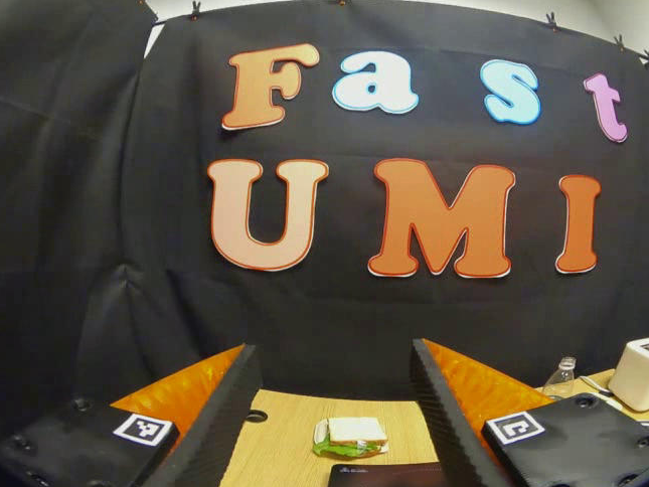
[request] Please tell me the depth of the spot at [314, 229] as seen from the camera. Measure in centimetres. Answer in JSON.
[reply] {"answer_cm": 73.0}
[request] Please tell me the depth of the spot at [600, 186] as seen from the camera. Measure in centimetres. Answer in JSON.
[reply] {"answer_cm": 62.1}
[request] Please tell me the depth of the spot at [241, 257] as seen from the camera. Measure in centimetres. Answer in JSON.
[reply] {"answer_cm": 76.5}
